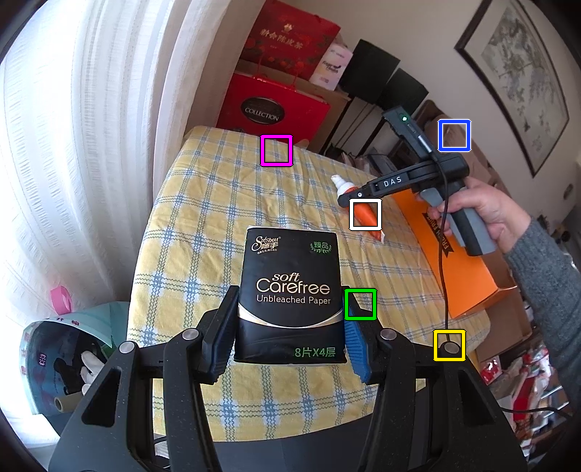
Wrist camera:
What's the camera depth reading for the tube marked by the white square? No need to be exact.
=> about 0.29 m
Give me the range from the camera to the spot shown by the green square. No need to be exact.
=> about 0.21 m
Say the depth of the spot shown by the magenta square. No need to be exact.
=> about 0.35 m
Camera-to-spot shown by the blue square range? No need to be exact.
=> about 0.80 m
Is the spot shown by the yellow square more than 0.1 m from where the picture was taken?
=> no
